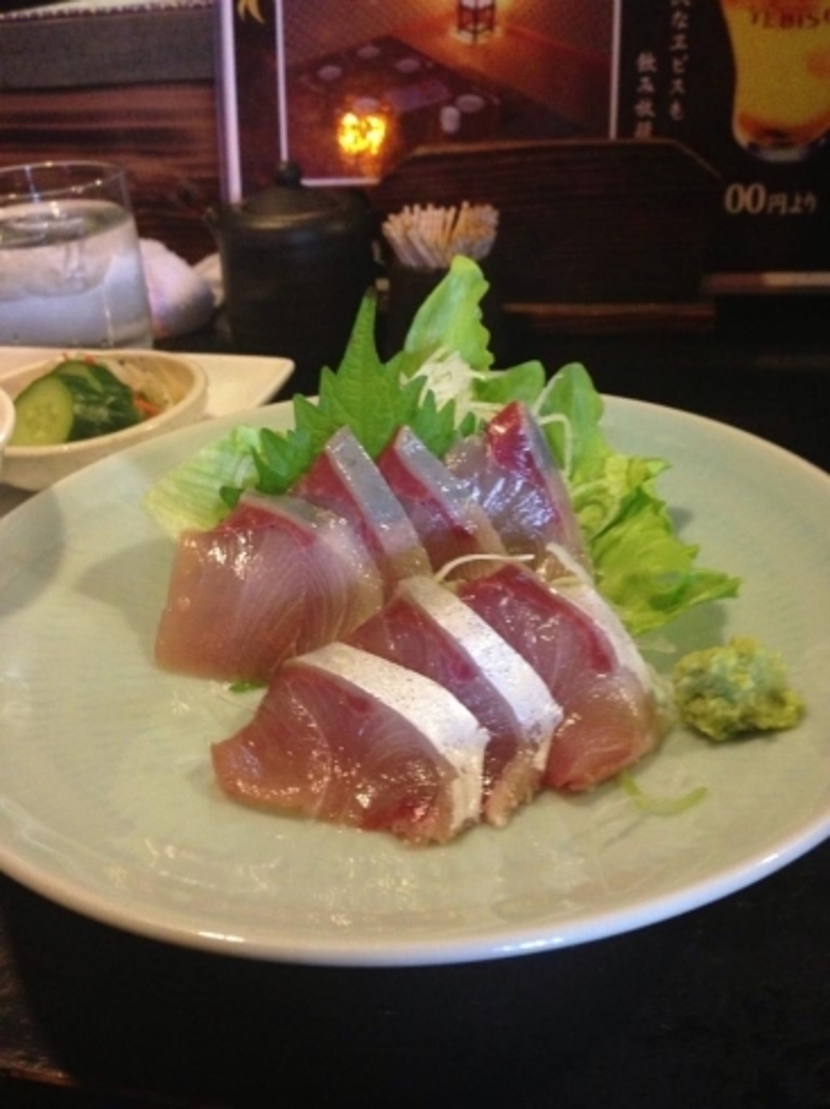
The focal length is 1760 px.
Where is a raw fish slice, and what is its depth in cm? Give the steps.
Pixel: (358, 748)
Endpoints: (215, 745), (480, 768)
Apparent size = sqrt((480 - 215)**2 + (768 - 745)**2) = 266 px
Physical size ~ 6.0 cm
Depth = focal length * physical size / apparent size = 1760 * 6.0 / 266 = 39.7 cm
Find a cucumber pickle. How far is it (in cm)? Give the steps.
Pixel: (73, 406)
Endpoints: (16, 419), (132, 392)
Apparent size = sqrt((132 - 16)**2 + (419 - 392)**2) = 119 px
Physical size ~ 3.5 cm
Depth = focal length * physical size / apparent size = 1760 * 3.5 / 119 = 51.8 cm
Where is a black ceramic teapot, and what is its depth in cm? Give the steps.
Pixel: (295, 270)
Endpoints: (292, 164), (297, 390)
Apparent size = sqrt((297 - 292)**2 + (390 - 164)**2) = 226 px
Physical size ~ 8.3 cm
Depth = focal length * physical size / apparent size = 1760 * 8.3 / 226 = 64.6 cm
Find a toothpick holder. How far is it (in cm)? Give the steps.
Pixel: (415, 297)
Endpoints: (387, 302), (500, 308)
Apparent size = sqrt((500 - 387)**2 + (308 - 302)**2) = 113 px
Physical size ~ 4.1 cm
Depth = focal length * physical size / apparent size = 1760 * 4.1 / 113 = 63.9 cm
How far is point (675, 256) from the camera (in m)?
0.667
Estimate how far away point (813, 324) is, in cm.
69.4
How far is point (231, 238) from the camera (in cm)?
64.6
